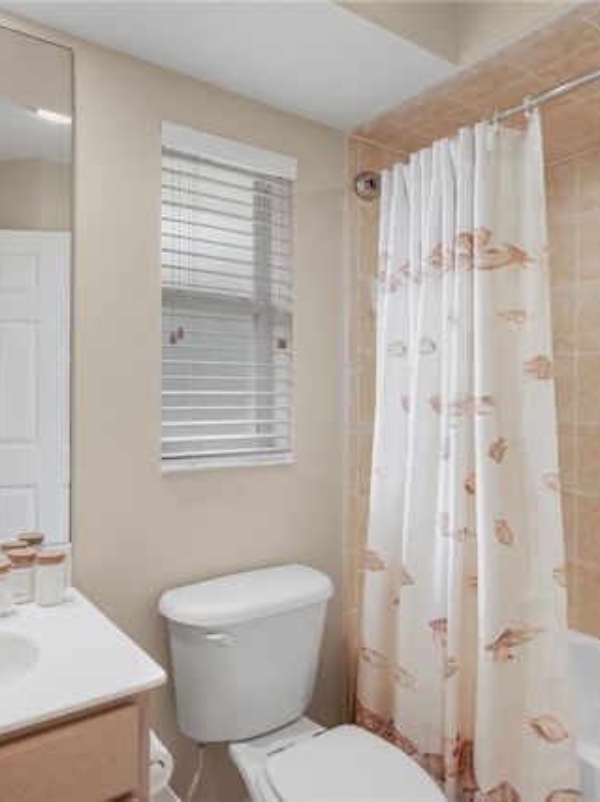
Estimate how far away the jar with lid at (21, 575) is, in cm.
132.1
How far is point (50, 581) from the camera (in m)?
1.302
